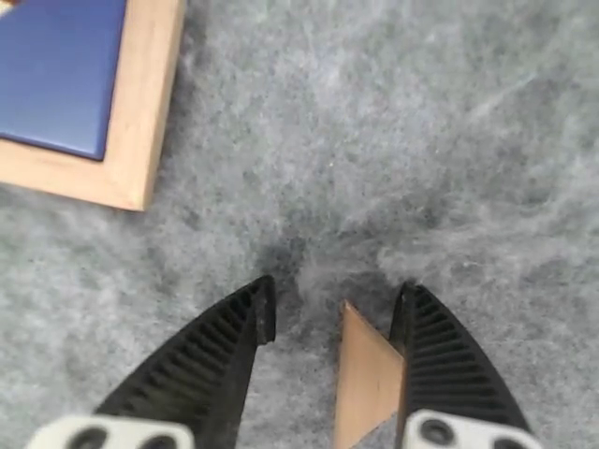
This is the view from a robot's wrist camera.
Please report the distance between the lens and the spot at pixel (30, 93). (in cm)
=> The depth of the spot at pixel (30, 93) is 9.6cm.
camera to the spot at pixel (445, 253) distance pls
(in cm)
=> The spot at pixel (445, 253) appears at a camera distance of 12.3cm.
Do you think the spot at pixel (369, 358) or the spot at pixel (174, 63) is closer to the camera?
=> Of the spot at pixel (369, 358) and the spot at pixel (174, 63), the one in front from the camera's view is the spot at pixel (174, 63).
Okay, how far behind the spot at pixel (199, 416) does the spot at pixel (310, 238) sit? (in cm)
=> Along the optical axis, the spot at pixel (310, 238) is offset behind the spot at pixel (199, 416) by 4.2cm.
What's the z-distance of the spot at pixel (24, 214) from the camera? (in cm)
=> The spot at pixel (24, 214) lies at roughly 11.1cm from the camera.
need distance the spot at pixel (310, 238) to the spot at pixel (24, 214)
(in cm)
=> From the spot at pixel (310, 238) to the spot at pixel (24, 214) it is 7.5cm.
